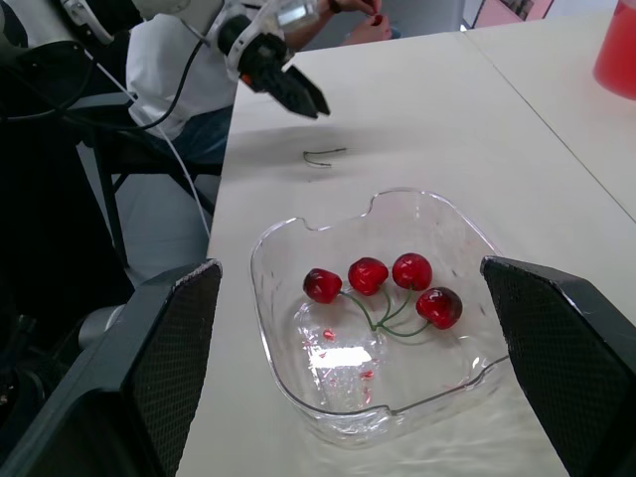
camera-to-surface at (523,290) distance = 8.5 centimetres
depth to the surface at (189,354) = 7.7 centimetres
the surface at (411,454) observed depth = 24.0 centimetres
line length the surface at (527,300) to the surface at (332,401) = 21.3 centimetres
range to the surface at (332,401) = 26.8 centimetres
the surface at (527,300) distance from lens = 8.3 centimetres
